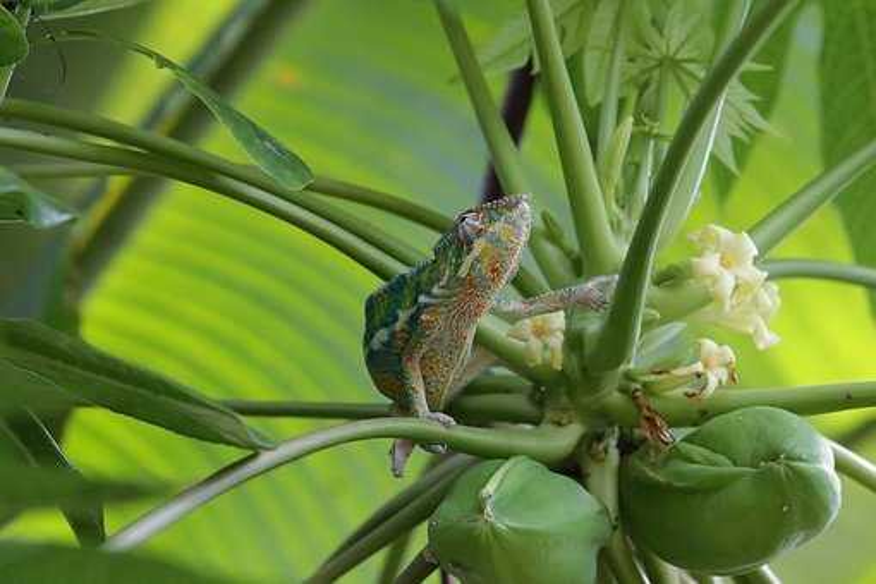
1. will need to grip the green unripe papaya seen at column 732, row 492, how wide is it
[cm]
9.6 cm
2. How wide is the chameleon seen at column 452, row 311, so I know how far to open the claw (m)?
0.059 m
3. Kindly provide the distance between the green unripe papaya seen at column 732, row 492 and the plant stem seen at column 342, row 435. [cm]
17.5 cm
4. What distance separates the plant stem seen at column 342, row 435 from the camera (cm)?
107.0 cm
